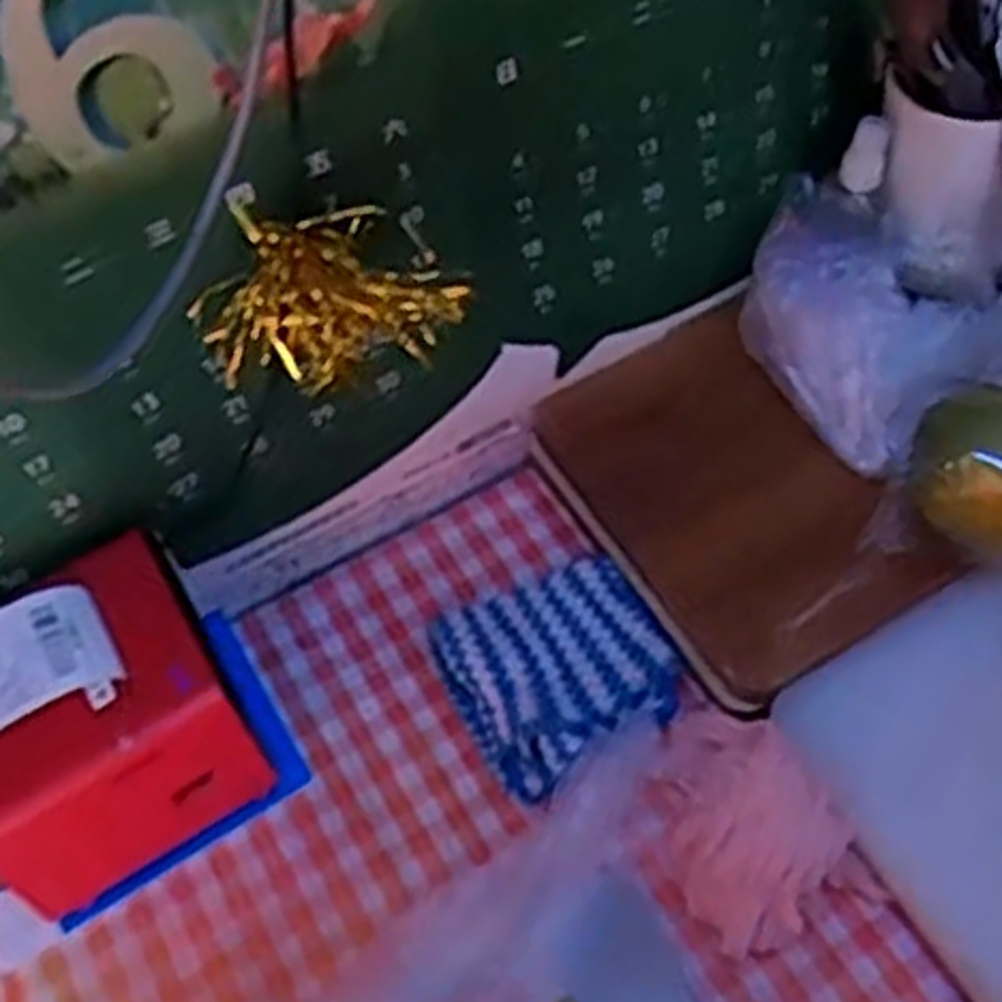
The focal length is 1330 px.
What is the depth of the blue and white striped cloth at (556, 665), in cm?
69.7
